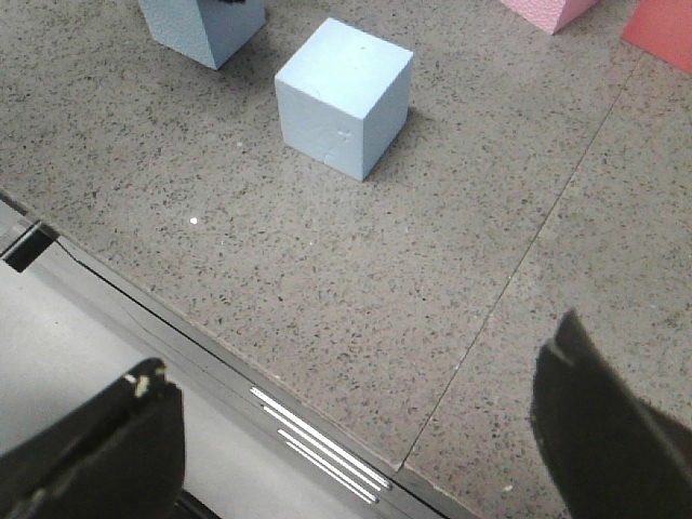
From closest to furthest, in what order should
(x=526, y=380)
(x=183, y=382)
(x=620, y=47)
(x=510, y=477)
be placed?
(x=510, y=477) → (x=526, y=380) → (x=620, y=47) → (x=183, y=382)

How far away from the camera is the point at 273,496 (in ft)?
3.460

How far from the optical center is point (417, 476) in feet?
0.850

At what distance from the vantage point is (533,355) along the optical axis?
28.5 centimetres

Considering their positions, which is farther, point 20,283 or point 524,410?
point 20,283

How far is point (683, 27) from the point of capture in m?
0.364

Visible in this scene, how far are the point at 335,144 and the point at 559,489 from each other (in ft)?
0.803

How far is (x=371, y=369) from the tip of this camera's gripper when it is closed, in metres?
0.169

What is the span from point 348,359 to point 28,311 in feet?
3.931

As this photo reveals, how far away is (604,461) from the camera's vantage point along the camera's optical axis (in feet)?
0.285

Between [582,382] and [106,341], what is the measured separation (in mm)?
1261

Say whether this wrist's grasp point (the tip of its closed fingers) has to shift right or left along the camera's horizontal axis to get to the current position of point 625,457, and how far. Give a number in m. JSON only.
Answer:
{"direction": "right", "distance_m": 0.039}

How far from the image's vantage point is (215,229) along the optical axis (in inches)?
12.67

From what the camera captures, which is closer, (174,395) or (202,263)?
(174,395)

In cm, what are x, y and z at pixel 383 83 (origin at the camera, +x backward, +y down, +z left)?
(-29.7, -9.1, -2.3)

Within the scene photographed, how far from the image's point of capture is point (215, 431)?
1.114 meters

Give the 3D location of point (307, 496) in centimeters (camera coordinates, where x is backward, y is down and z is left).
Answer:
(-105.0, 48.9, 6.8)

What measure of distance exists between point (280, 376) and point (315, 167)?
0.448ft

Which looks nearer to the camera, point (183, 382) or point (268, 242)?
point (268, 242)

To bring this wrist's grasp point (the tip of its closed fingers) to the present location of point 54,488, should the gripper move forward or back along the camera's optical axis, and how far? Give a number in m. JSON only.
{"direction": "back", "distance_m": 0.045}

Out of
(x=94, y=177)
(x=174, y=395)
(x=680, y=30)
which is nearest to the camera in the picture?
(x=174, y=395)

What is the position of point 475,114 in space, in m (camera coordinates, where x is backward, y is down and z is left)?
(-0.365, -0.091, -0.091)

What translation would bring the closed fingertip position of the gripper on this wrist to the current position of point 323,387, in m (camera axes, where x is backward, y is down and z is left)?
(-0.161, 0.041, 0.013)

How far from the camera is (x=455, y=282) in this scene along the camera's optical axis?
306mm

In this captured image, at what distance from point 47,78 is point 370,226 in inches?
10.11

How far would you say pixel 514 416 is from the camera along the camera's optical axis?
10.64 inches

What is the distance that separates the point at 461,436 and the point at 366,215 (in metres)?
0.136
